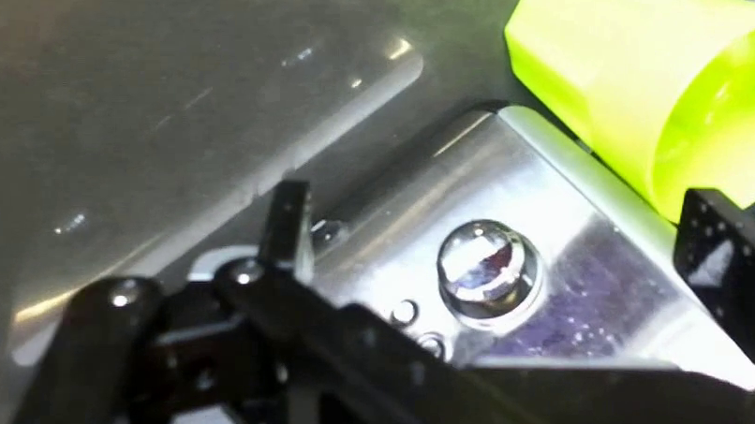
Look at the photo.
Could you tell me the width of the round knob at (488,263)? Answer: Roughly 0.036 m.
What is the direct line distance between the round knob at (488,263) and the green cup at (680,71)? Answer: Roughly 0.094 m.
